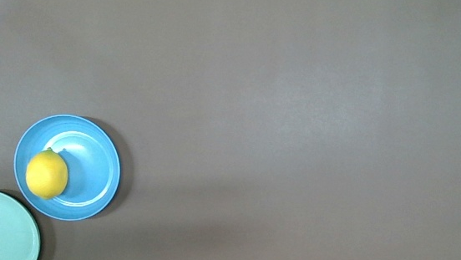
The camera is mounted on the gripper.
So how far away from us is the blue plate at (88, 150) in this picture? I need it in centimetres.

Around 60.5 cm.

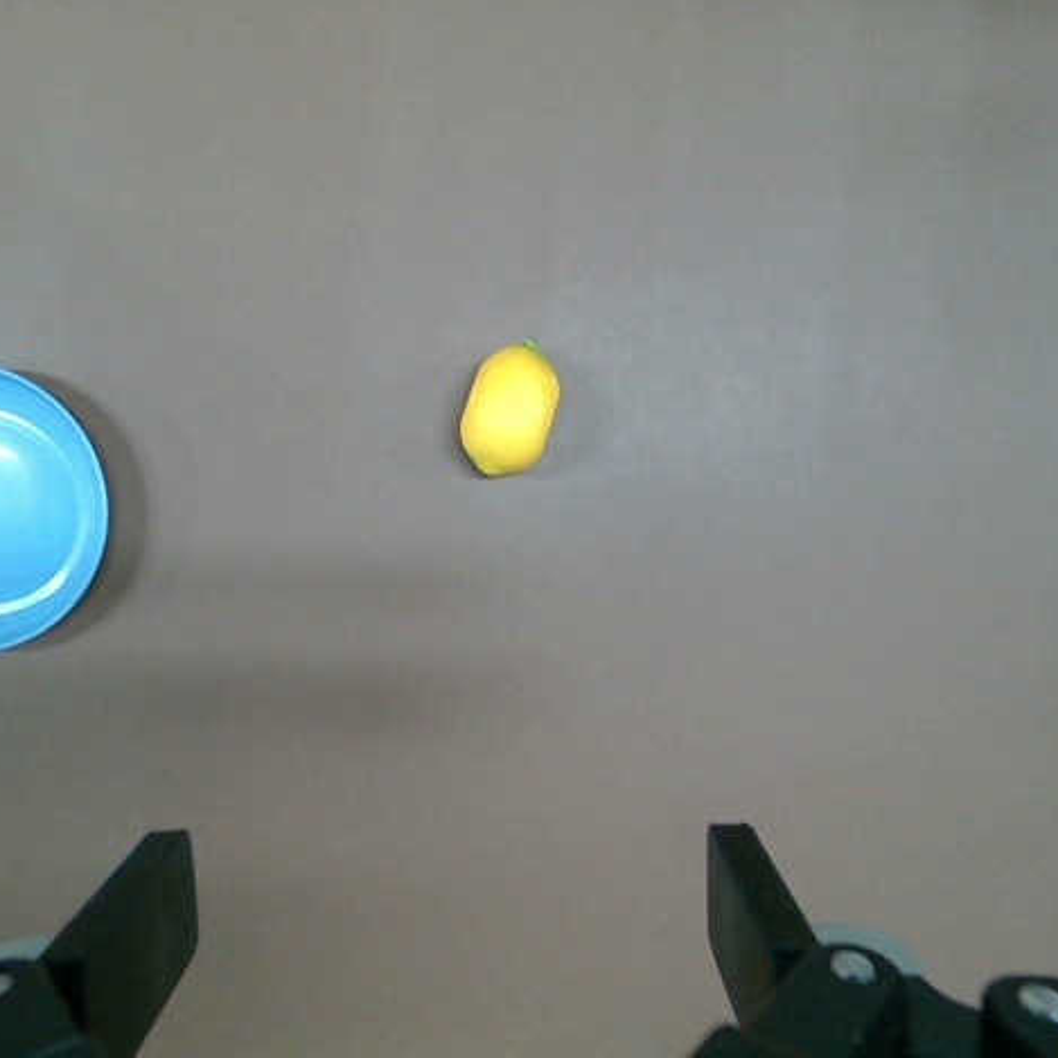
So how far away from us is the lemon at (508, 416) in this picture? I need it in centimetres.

Around 54.2 cm.

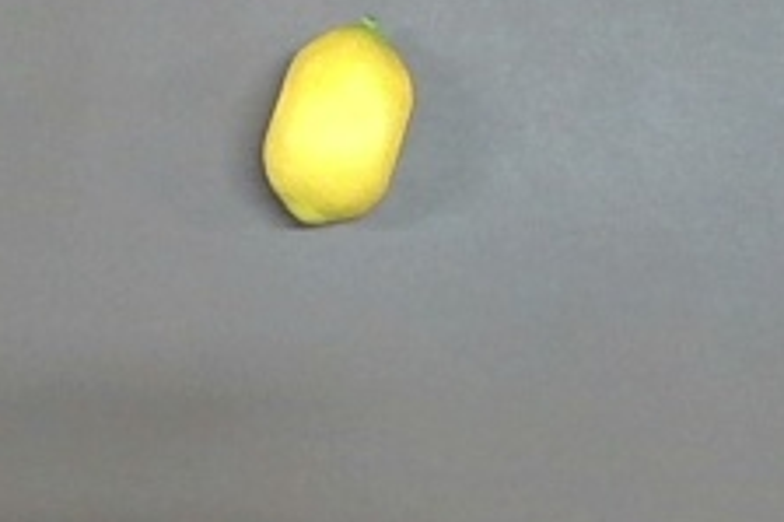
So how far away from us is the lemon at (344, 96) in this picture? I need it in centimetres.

Around 55.8 cm.

